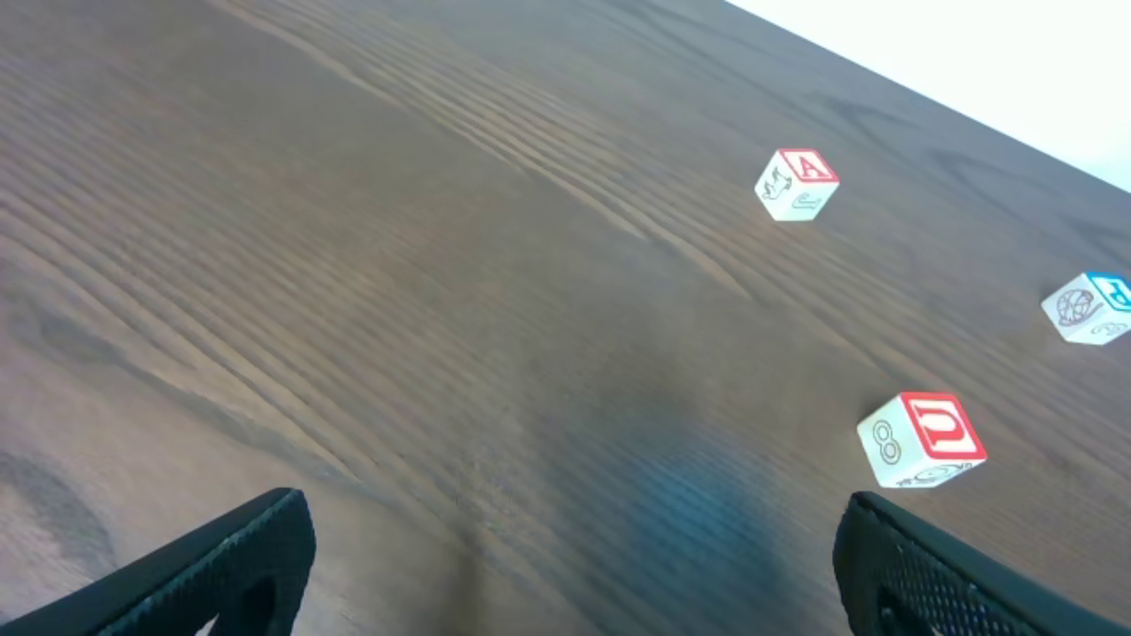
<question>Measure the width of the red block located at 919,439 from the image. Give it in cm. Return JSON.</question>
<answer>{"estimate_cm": 4.3}</answer>
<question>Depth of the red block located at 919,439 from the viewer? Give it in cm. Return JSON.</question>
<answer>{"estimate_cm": 22.9}</answer>
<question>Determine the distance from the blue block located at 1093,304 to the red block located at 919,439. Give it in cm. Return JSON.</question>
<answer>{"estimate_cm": 19.0}</answer>
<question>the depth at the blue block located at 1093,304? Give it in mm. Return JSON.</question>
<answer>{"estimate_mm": 322}</answer>
